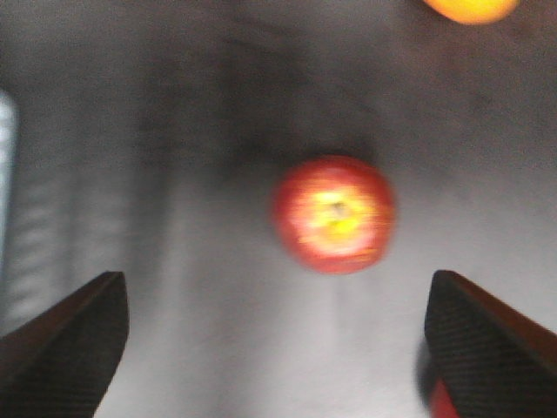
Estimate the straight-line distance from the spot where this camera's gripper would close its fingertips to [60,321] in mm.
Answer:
55

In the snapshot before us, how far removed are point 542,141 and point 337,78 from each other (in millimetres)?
145

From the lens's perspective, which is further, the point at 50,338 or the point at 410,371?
the point at 410,371

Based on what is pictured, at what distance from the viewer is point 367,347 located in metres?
0.291

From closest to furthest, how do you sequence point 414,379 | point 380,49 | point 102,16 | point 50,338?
point 50,338 → point 414,379 → point 380,49 → point 102,16

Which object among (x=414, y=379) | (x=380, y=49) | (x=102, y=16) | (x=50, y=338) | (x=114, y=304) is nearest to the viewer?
(x=50, y=338)

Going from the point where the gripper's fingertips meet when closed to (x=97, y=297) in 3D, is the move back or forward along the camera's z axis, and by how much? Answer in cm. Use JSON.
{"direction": "back", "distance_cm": 2.2}

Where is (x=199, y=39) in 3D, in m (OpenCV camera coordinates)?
(-0.060, -0.121, 0.330)

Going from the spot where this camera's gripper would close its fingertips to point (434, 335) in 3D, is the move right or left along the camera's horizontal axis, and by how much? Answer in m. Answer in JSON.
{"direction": "right", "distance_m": 0.042}

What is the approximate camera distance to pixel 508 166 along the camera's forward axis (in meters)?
0.294

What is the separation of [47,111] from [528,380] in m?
0.354

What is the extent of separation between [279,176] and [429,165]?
0.342ft

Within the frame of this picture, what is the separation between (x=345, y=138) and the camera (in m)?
0.308

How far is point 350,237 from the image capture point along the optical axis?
0.229 meters

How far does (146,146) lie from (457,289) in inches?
10.45

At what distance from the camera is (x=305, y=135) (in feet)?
1.020

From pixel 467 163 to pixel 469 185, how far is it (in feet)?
0.051

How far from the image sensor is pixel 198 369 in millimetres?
300

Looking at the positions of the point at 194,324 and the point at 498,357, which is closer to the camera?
the point at 498,357

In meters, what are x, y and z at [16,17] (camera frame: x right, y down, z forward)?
(-0.210, -0.145, 0.347)

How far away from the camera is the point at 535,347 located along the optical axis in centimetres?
8.1

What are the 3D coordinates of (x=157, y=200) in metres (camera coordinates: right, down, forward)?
(-0.088, 0.002, 0.316)

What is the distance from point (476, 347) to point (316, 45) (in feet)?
0.879

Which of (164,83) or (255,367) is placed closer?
(255,367)

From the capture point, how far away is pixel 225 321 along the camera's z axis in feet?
0.989

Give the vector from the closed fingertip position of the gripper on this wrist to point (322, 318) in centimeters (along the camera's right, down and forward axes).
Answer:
(3.0, 5.2, 17.6)

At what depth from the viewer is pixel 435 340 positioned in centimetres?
11.5
